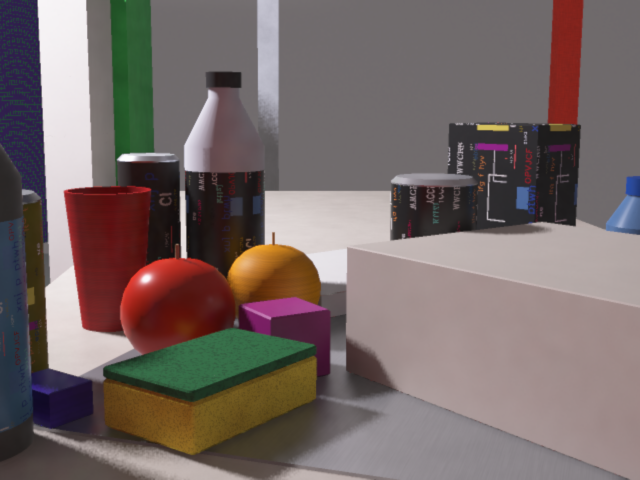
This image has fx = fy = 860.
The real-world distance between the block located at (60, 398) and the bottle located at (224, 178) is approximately twenty-eight centimetres.
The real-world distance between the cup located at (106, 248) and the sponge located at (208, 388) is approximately twenty-six centimetres.
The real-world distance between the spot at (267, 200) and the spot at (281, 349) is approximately one hundred twelve centimetres.
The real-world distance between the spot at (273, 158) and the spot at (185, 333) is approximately one hundred seventy centimetres.
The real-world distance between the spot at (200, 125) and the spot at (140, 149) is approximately one hundred thirty-six centimetres.
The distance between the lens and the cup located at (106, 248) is sixty-six centimetres.
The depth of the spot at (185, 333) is fifty-six centimetres.
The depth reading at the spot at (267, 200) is one hundred sixty-two centimetres.
